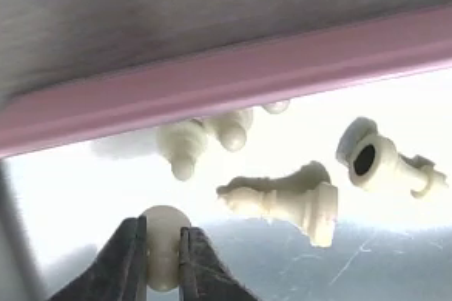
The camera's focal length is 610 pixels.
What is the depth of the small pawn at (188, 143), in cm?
19.1
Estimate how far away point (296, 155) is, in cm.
19.2
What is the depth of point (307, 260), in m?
0.21
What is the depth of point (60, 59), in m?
0.19
